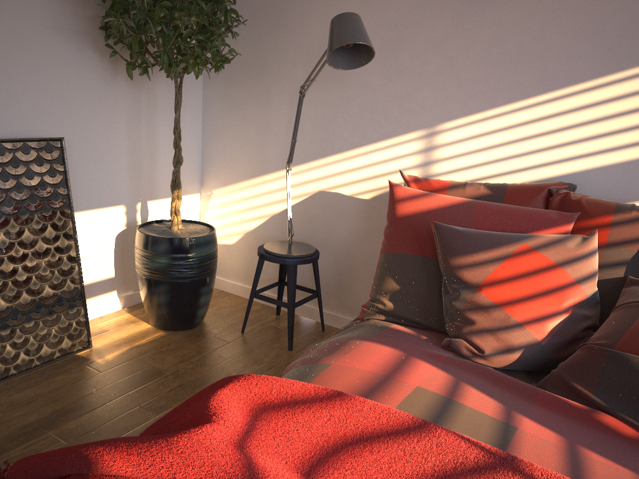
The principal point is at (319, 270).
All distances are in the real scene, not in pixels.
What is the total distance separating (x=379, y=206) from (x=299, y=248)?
1.58 feet

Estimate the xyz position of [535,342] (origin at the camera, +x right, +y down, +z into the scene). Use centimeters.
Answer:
(69, 23, 175)

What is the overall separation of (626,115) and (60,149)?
2.44 m

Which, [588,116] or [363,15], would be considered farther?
[363,15]

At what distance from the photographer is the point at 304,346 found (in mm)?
2969

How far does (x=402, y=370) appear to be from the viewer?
1.62 meters

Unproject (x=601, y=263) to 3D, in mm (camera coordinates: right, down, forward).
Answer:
(1031, -23, 2018)

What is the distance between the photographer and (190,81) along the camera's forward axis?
3.29 metres

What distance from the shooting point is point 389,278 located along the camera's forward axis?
214 centimetres

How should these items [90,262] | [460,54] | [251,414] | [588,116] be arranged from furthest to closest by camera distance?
[90,262] > [460,54] > [588,116] > [251,414]

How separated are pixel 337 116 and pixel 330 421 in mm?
2044

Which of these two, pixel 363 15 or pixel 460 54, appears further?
pixel 363 15

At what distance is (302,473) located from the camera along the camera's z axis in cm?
111

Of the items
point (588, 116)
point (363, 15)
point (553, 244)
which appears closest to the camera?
point (553, 244)

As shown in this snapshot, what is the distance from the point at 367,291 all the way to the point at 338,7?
4.89 feet

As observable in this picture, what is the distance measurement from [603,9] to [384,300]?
1460 millimetres

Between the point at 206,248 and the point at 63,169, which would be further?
the point at 206,248

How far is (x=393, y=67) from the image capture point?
107 inches

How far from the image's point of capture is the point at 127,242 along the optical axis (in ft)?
10.4

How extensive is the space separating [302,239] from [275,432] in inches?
81.3

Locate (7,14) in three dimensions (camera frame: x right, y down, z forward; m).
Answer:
(-1.33, -1.09, 2.35)

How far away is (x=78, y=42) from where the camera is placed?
2.65m

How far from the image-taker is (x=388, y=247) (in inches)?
86.7
